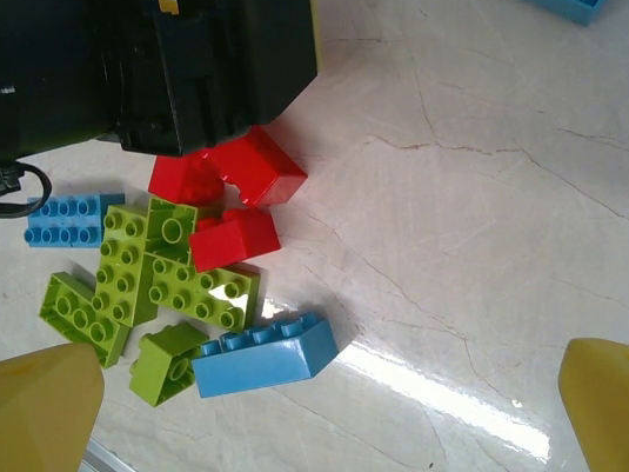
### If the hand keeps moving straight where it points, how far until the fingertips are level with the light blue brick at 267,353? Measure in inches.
3.4 in

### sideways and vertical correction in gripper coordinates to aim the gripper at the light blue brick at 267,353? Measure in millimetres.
left: 26 mm, down: 86 mm

